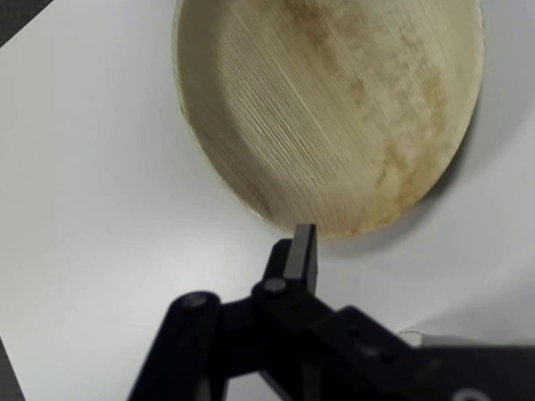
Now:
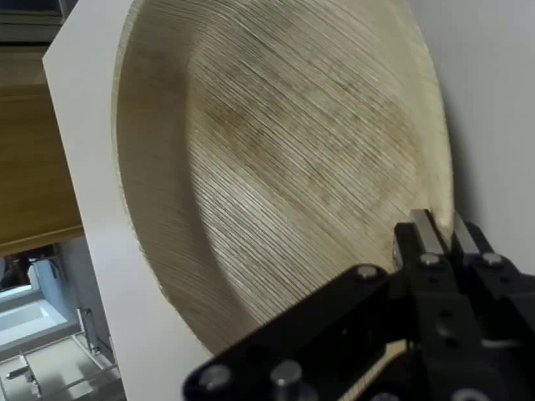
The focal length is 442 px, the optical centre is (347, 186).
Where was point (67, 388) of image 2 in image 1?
out of view
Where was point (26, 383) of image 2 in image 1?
out of view
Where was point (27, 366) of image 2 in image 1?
out of view
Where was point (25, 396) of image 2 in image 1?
out of view
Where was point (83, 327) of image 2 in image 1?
out of view
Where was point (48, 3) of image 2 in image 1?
out of view
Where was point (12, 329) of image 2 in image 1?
out of view
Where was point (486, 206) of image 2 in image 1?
out of view
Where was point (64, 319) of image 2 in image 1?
out of view
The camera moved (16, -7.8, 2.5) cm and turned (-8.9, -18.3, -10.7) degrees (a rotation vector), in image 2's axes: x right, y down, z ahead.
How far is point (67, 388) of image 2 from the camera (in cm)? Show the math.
In image 1: out of view, so can't triangulate
Depth by eye ≈ 375.0 cm
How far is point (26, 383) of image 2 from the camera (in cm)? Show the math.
In image 1: out of view, so can't triangulate
Depth by eye ≈ 366.5 cm
